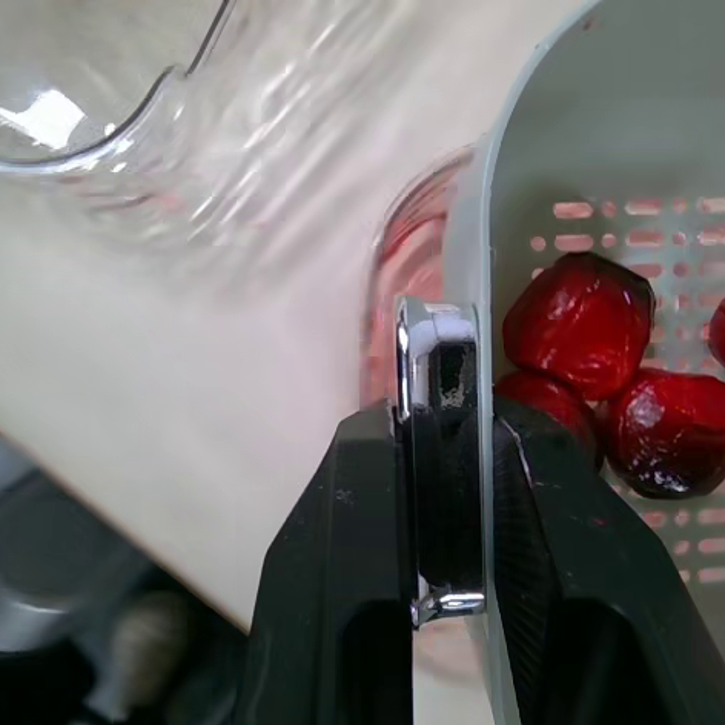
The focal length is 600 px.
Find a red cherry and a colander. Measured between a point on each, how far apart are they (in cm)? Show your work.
Red cherry: at (579, 321), depth: about 12.5 cm
Colander: at (682, 185), depth: about 13.6 cm
Offset across the image: about 4.2 cm
Depth offset = 13.6 - 12.5 = 1.1 cm
Straight-line distance = sqrt(offset across the image^2 + depth offset^2) = sqrt(4.2^2 + 1.1^2) = 4.3 cm
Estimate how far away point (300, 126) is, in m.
0.227
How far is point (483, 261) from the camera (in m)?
0.077
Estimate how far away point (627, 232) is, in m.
0.139
